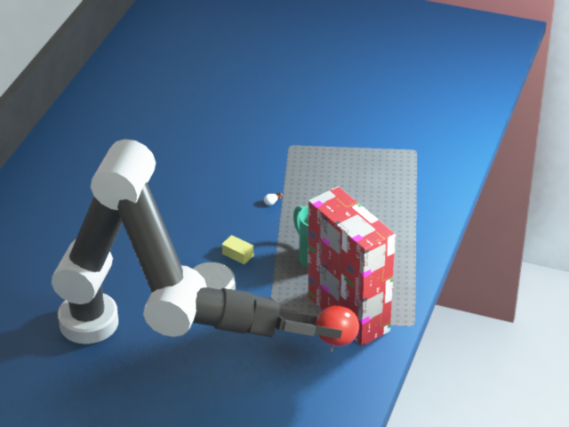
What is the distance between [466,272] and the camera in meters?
3.81

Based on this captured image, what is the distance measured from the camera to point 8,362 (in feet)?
8.18

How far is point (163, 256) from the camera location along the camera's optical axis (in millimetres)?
2297

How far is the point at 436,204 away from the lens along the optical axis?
279.8 cm

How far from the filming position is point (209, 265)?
2.62 metres

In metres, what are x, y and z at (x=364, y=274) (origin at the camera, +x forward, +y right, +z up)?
(2.407, 0.128, -0.098)

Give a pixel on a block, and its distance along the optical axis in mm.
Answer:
(237,249), 2669 mm

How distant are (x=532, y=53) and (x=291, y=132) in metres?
0.58

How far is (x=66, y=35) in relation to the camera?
3.04 meters

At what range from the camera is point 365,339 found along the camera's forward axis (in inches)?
98.82

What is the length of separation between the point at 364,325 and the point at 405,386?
1243 mm

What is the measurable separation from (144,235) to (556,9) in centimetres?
157.8

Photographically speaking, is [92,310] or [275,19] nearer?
[92,310]

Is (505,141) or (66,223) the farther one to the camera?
(505,141)

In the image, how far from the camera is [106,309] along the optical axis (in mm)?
2539

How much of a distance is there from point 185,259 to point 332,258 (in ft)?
1.10

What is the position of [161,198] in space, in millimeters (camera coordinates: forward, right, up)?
(2817, -232, 28)

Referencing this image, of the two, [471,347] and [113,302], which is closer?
[113,302]
